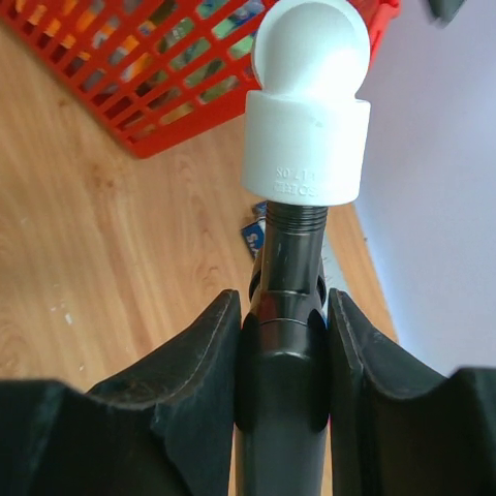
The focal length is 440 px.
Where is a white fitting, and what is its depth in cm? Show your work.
Location: (308, 118)
Edge pixels: (247, 98), (369, 105)
Span in the image = sqrt((369 - 247)**2 + (105 - 98)**2) = 122 px
Actual span ~ 3.4 cm
Distance from the camera = focal length * actual span / span in the image = 440 * 3.4 / 122 = 12.3 cm
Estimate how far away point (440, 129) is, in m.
0.652
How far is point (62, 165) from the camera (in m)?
0.364
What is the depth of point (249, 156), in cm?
12.7
